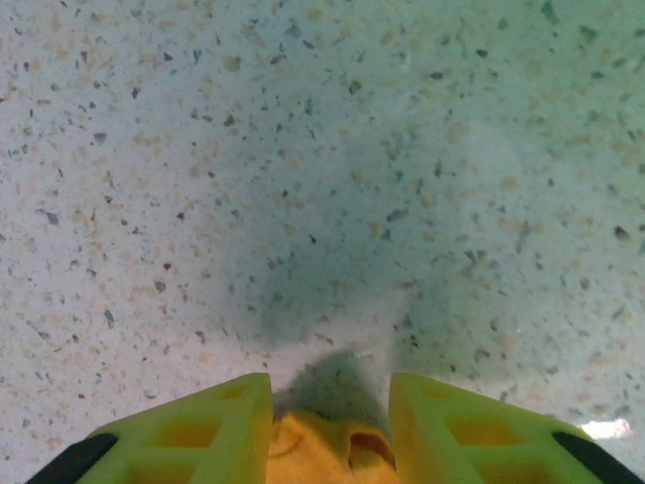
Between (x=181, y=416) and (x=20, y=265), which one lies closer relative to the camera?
(x=181, y=416)

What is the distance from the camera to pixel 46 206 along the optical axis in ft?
0.358

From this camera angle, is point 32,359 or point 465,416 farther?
point 32,359

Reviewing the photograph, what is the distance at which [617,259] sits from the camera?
3.35 inches

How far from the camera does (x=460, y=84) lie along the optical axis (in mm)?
84

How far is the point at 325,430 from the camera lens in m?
0.102

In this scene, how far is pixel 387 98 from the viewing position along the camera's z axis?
87 millimetres

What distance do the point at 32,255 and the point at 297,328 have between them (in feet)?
0.265

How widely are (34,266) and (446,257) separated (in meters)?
0.115

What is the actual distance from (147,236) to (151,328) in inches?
1.04

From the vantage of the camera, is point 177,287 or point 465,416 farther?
point 177,287

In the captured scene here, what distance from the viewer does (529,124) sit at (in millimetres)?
83

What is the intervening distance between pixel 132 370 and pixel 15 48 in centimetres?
9.2

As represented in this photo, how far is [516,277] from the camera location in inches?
3.54

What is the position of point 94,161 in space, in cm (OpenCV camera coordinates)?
(-6.1, -2.2, 10.4)

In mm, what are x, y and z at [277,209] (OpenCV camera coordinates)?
(-11, -9, 97)

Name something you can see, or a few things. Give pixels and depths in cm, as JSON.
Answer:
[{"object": "t-shirt", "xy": [323, 448], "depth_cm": 10.0}]

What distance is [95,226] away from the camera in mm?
107
